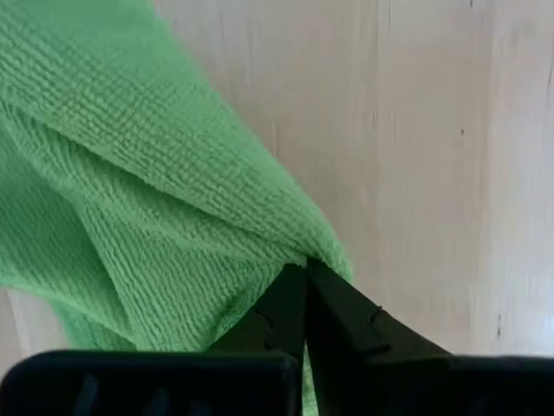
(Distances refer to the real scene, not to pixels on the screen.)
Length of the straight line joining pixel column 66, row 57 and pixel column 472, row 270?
176 mm
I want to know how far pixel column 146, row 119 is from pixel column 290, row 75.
59 mm
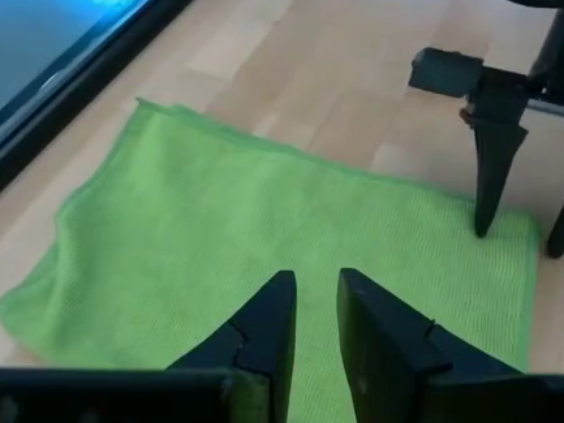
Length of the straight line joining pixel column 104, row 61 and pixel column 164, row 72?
52 mm
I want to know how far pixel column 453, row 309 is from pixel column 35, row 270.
267 mm
